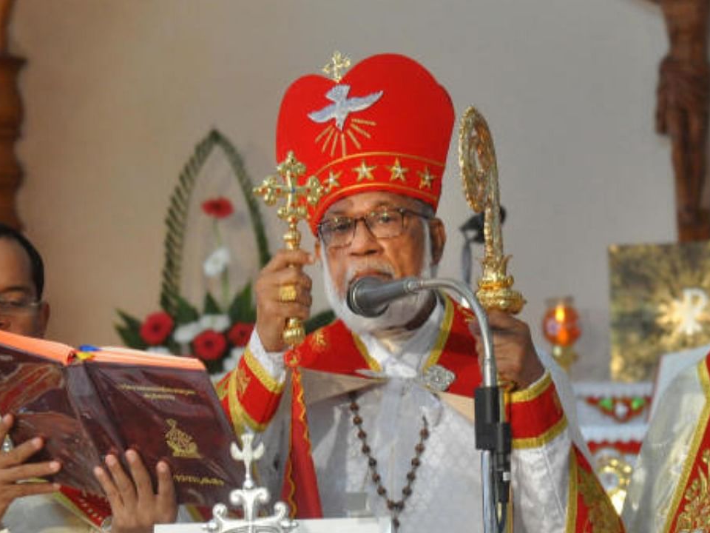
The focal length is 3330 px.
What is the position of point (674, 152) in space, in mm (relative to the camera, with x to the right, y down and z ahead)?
(1625, -582, 16950)

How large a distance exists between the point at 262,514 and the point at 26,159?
38.7 ft

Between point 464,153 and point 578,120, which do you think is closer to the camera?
point 464,153

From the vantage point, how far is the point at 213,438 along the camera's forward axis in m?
7.24

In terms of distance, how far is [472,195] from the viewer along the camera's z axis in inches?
278

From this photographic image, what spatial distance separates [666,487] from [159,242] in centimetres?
1141

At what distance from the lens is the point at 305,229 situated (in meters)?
17.2

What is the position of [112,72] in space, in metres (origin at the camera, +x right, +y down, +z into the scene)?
(-1.41, -1.13, 19.36)

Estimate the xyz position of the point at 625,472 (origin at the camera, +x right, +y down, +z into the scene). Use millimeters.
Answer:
(1024, 780, 12605)

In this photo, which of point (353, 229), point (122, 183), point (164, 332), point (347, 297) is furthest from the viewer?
point (122, 183)

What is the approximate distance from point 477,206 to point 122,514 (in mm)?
1041

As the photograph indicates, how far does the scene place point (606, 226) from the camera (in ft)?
57.9

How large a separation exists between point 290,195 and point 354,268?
0.82 m

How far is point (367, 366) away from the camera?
845cm

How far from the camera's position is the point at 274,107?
18717 mm

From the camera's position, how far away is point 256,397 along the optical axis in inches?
305

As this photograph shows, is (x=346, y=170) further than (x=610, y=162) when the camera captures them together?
No

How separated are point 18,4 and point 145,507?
1195cm

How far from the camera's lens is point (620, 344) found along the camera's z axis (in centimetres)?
1709

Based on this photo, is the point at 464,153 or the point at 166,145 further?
the point at 166,145

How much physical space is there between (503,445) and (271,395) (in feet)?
4.83

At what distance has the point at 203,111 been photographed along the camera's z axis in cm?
1904

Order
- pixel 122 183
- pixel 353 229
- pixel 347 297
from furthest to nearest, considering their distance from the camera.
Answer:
1. pixel 122 183
2. pixel 353 229
3. pixel 347 297
